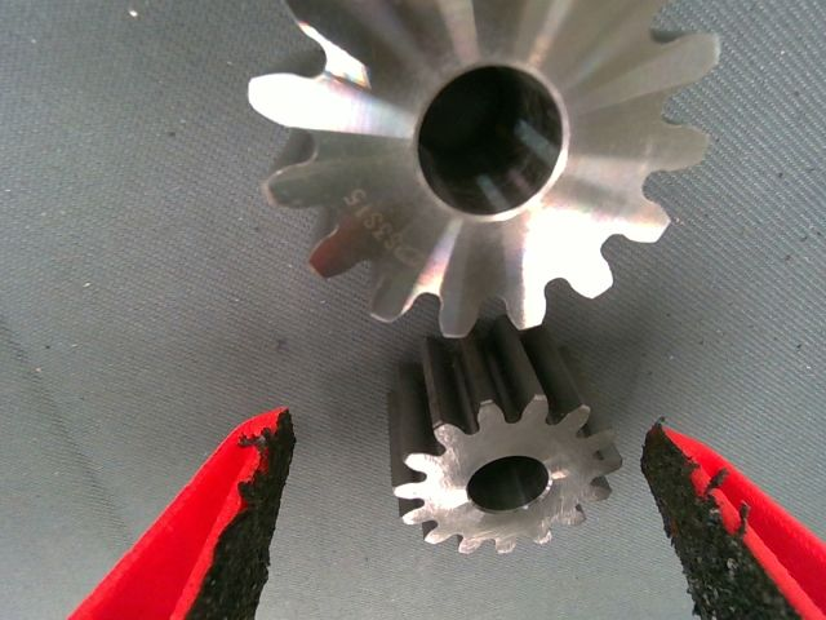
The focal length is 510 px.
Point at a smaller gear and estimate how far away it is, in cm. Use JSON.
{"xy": [497, 452], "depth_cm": 9.0}
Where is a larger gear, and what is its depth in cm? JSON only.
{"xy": [483, 138], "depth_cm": 8.2}
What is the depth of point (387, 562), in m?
0.147
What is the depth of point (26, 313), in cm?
9.3
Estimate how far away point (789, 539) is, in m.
0.067
